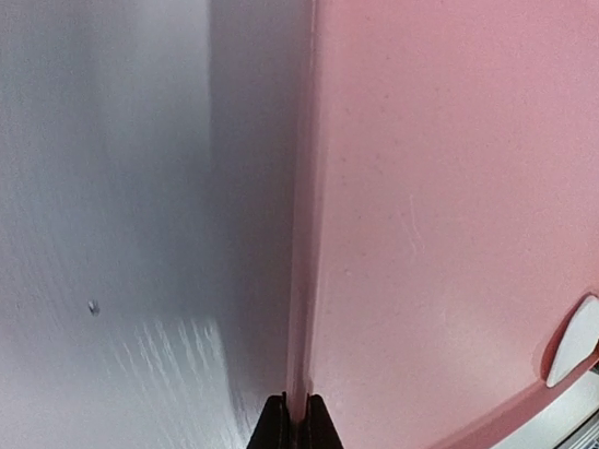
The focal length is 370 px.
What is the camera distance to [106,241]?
0.308 feet

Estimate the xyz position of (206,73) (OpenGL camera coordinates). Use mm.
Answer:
(-24, 39, -88)

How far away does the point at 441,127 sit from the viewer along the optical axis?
11.0cm

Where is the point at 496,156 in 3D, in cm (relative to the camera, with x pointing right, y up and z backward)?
(7.2, 2.5, -12.2)

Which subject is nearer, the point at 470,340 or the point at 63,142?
the point at 63,142

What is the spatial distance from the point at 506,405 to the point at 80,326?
223 mm

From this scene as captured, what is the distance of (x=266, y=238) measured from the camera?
0.108 metres

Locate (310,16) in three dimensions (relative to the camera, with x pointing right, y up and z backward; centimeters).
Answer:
(0.3, 5.5, -8.8)

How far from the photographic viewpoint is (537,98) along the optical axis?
0.121 meters

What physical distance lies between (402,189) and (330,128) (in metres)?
0.031

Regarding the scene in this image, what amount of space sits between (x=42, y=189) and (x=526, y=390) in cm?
26.1

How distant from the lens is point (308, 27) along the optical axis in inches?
3.51

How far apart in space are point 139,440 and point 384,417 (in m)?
0.101

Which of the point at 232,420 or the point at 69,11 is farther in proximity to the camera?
the point at 232,420

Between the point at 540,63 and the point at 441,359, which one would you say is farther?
the point at 441,359

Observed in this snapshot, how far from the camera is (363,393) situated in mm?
133

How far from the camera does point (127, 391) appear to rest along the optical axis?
0.111 m

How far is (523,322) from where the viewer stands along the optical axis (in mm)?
160

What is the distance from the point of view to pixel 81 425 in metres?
0.110

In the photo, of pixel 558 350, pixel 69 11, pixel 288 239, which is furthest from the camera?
pixel 558 350

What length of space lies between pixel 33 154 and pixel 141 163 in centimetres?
3.1

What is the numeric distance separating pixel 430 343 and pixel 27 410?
15.9cm

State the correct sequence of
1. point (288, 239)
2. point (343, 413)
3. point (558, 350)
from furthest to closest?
point (558, 350)
point (343, 413)
point (288, 239)
